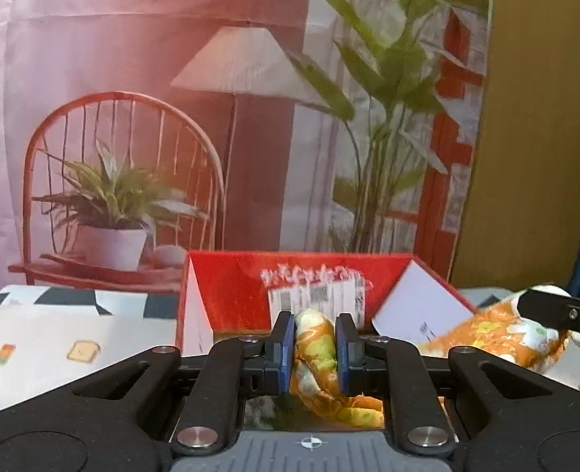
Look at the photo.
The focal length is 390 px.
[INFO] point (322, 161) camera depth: 28.5 in.
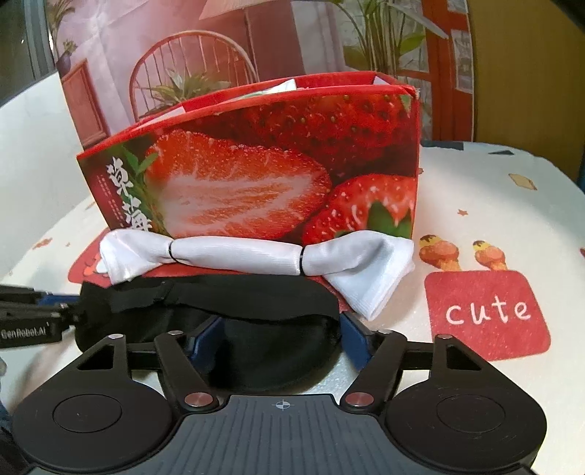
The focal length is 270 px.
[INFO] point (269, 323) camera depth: 5.7 in.
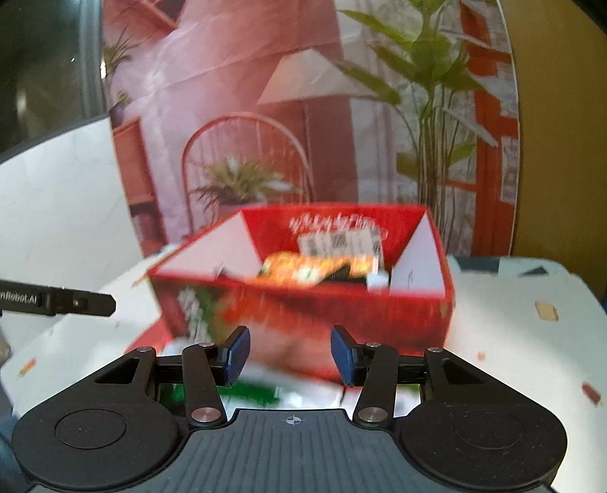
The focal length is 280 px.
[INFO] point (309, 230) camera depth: 17.5 in.
